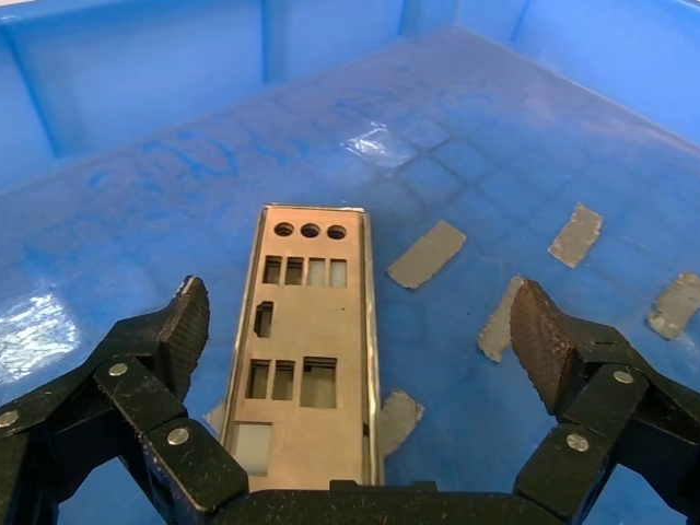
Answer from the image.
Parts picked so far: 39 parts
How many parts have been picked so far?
39 parts
Depth of the point at column 435, row 37 from the viewer in cm? Leave out the unit.
37.2
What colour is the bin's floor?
Blue
Could you estimate how much farther the blue tray at pixel column 147, row 186 is from the camera than the point at pixel column 307, row 340 in cm? Leave out the unit.
5.6
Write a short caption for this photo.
Robot gripper over a metal plate with cutouts
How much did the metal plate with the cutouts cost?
Can't tell from the photo
